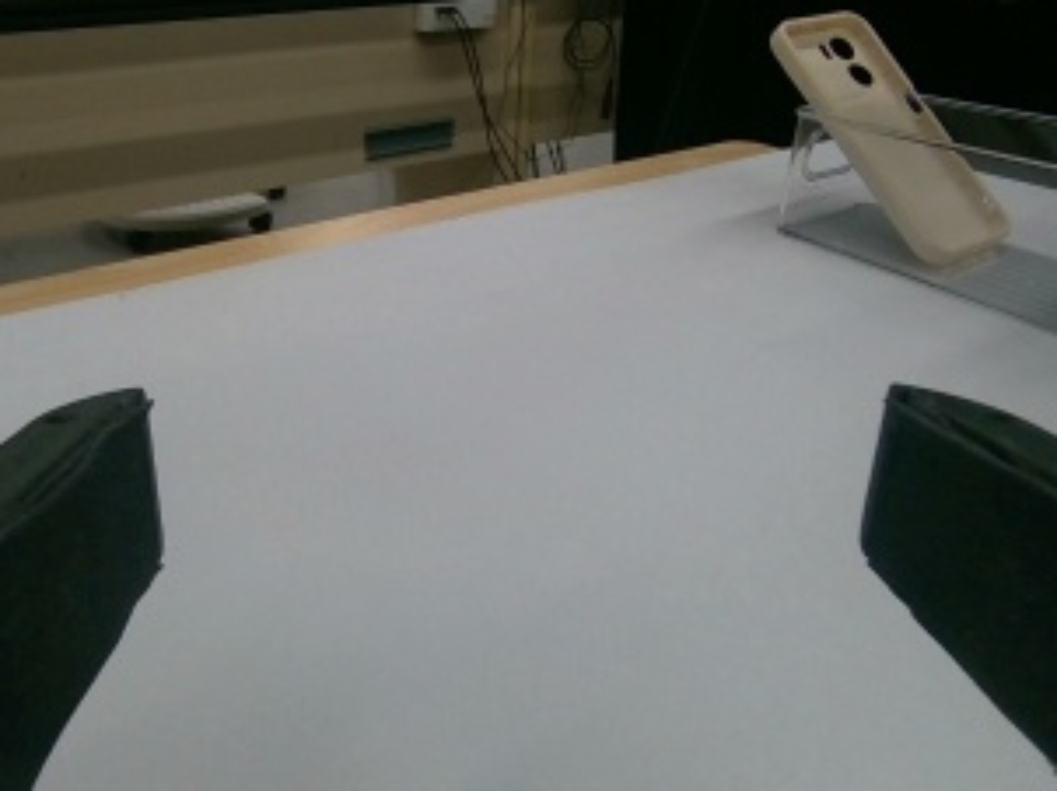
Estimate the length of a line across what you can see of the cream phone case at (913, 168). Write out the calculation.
Real size ≈ 17.1 cm
Endpoints: (807, 18), (973, 252)
Size in pixels = √((973 - 807)² + (252 - 18)²) = 287 px
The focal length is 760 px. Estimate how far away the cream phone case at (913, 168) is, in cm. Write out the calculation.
Distance from the camera = focal length × real size / size in pixels = 760 × 17.1 / 287 = 45.3 cm
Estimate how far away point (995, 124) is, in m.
0.424
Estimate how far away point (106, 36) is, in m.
1.244
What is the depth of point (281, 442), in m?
0.286
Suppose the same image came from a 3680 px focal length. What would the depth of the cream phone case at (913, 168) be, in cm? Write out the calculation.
Distance from the camera = focal length × real size / size in pixels = 3680 × 17.1 / 287 = 219.3 cm
